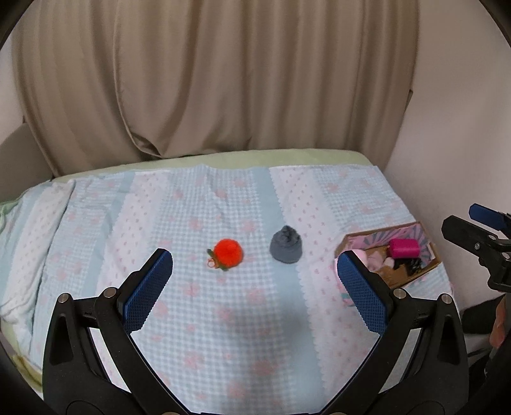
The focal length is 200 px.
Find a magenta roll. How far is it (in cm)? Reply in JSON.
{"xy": [404, 248], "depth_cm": 43.6}
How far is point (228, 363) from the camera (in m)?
0.318
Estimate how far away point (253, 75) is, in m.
0.701
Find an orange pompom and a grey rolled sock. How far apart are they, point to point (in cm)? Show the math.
Orange pompom: pixel (227, 252), depth ≈ 48.2 cm
Grey rolled sock: pixel (285, 248), depth ≈ 49.3 cm
Gap across the image ≈ 14.8 cm
Depth gap = 49.3 − 48.2 = 1.1 cm
Total distance = √(gap across the image² + depth gap²) = √(14.8² + 1.1²) = 14.8 cm
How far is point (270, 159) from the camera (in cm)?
90.7
